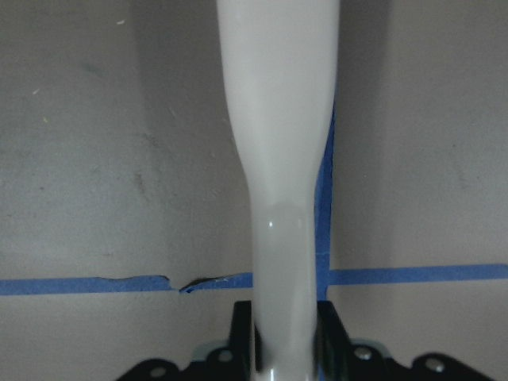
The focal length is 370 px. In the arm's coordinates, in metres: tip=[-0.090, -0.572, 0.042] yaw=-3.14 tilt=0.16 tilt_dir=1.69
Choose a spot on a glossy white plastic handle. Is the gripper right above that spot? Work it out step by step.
Glossy white plastic handle: pixel (278, 43)
Where the gripper would land: (283, 324)
Gap right in the image ≈ -0.003 m
Gap up in the image ≈ 0.112 m
Image right, in the arm's axes = (cos(yaw), sin(yaw)) = (cos(-3.14), sin(-3.14)) = (-1.000, -0.002)
Image up, in the arm's axes = (-sin(yaw), cos(yaw)) = (0.002, -1.000)
Move = gap right · image right + gap up · image up = -0.003 · (-1.000, -0.002) + 0.112 · (0.002, -1.000) = (0.003, -0.112) m
Target = tip + move = (-0.090, -0.572) + (0.003, -0.112) = (-0.087, -0.684) m
Distance to move = √(0.003² + (-0.112)²) = 0.112 m
Lined up (within 0.02 m)? 0.112 ≥ 0.02, so no
